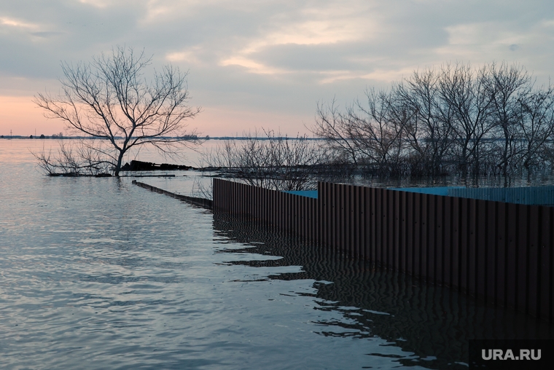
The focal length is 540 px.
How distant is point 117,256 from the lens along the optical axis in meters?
10.3

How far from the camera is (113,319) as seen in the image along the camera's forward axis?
6.38m

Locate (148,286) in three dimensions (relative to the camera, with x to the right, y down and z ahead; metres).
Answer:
(-1.88, 1.49, 7.94)

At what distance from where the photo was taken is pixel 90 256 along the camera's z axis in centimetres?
1023

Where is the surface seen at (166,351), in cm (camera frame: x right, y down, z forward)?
(-109, 165, 536)

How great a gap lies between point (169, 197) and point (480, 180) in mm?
21344

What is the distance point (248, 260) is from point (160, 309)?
3315 mm

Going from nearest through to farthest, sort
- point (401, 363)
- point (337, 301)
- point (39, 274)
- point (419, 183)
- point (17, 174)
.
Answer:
point (401, 363), point (337, 301), point (39, 274), point (419, 183), point (17, 174)

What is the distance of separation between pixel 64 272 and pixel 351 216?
17.2 feet

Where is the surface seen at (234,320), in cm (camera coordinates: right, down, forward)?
(-50, 159, 633)

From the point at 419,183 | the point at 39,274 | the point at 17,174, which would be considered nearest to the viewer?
the point at 39,274

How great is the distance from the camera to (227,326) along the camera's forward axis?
613 cm

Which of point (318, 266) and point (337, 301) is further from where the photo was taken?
point (318, 266)

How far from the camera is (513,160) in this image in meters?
38.4

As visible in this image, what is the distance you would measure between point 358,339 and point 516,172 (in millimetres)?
36245

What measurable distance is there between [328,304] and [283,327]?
1.11 metres

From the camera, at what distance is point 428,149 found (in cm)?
3853

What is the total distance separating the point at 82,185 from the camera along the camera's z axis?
30312mm

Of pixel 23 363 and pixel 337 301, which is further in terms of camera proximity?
pixel 337 301

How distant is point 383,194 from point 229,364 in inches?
202

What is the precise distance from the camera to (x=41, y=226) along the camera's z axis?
14.2 m

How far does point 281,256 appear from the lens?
10.3 m

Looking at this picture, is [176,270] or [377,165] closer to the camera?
[176,270]
